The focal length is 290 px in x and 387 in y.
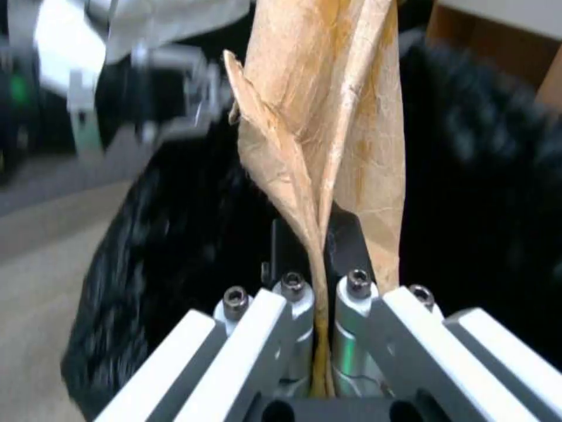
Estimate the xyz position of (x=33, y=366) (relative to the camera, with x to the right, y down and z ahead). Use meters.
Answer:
(-0.450, 0.210, 0.514)

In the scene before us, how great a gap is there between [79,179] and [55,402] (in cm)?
41.6

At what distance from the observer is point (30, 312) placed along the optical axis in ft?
1.894

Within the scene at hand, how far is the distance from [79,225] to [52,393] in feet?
1.106

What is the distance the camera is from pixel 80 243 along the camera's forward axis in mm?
693

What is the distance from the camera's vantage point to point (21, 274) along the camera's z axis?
0.632 meters

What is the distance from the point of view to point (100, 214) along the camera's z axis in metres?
0.754

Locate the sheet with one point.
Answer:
(333,117)

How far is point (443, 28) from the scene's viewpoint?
108.0cm

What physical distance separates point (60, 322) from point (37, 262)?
16.6 cm

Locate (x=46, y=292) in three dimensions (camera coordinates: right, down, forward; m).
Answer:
(-0.504, 0.130, 0.607)

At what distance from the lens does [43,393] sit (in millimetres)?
488

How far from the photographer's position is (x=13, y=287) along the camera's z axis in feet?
2.005

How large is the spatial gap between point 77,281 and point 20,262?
0.494 ft

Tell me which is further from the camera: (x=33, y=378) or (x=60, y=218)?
(x=60, y=218)

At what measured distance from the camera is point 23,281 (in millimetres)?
622
